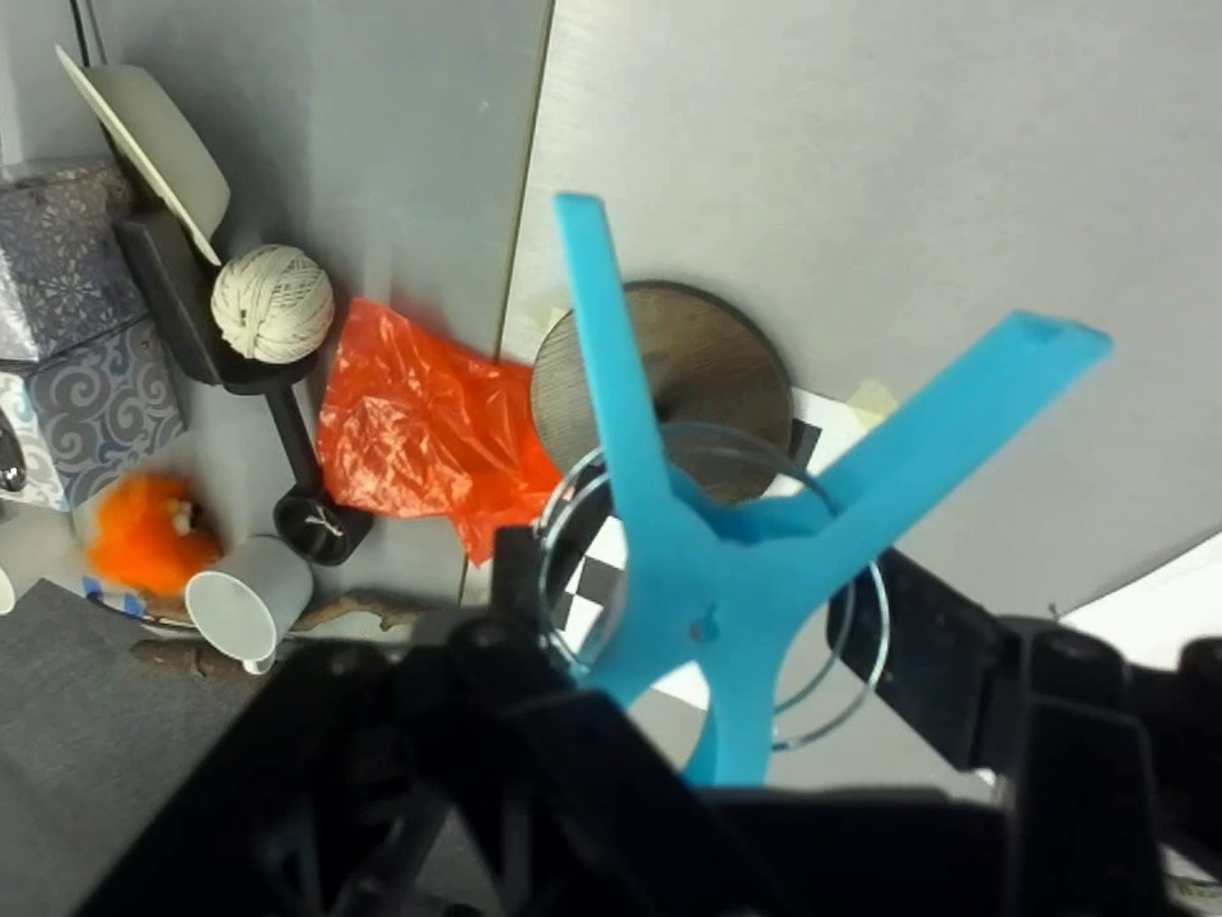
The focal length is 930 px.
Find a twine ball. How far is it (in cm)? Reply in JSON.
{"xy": [271, 291], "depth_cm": 61.8}
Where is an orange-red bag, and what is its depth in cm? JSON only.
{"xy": [430, 443], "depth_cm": 67.0}
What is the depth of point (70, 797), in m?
3.025
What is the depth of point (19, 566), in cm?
90.0
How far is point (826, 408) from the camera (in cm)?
57.0
